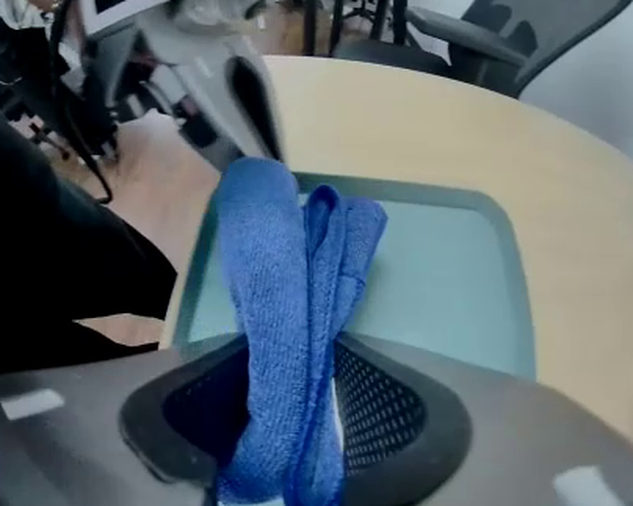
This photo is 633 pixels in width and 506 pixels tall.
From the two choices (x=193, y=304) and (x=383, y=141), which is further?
(x=383, y=141)

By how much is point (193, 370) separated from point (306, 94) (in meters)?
0.27

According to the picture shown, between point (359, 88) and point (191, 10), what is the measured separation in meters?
0.21

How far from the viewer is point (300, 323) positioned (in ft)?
0.34

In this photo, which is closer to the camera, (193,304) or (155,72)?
(155,72)

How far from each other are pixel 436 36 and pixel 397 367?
1.443 feet

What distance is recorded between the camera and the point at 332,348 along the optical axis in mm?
111

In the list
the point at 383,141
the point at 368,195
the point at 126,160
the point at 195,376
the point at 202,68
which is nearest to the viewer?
the point at 195,376

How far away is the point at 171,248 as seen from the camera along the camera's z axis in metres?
0.95

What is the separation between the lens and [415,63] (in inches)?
24.30

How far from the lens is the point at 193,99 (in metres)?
0.10

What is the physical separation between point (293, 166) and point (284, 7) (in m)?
3.29

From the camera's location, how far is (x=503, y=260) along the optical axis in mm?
169

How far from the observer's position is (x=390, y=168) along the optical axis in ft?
0.64

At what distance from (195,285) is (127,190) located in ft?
4.37

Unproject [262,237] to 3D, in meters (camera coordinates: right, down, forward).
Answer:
(-0.025, -0.007, 0.106)

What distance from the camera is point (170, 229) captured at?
0.98 meters

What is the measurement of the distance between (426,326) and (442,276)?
3.9 cm

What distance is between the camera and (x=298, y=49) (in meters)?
1.49

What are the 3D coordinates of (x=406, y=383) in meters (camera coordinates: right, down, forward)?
(0.028, 0.041, 0.068)

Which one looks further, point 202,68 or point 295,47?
point 295,47

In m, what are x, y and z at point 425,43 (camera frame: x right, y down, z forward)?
(0.697, -1.253, 1.040)

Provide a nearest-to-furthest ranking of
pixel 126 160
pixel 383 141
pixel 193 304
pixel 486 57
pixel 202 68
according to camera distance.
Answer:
pixel 202 68, pixel 193 304, pixel 383 141, pixel 486 57, pixel 126 160
